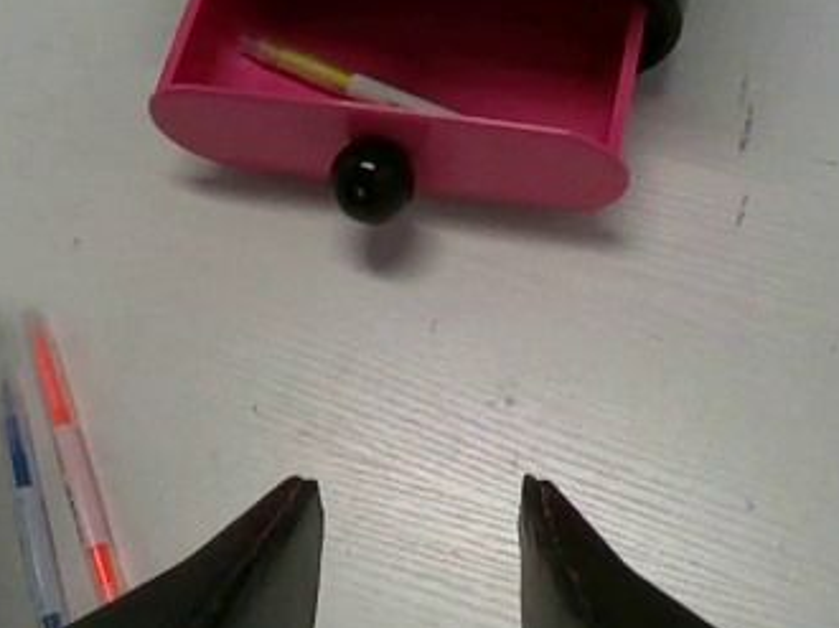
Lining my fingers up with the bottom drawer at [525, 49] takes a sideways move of 1.2 in to the right.
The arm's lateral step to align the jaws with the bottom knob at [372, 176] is 1.0 in to the left.
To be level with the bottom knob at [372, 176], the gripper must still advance 7.7 in.
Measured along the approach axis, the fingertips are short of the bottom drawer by 10.8 in.
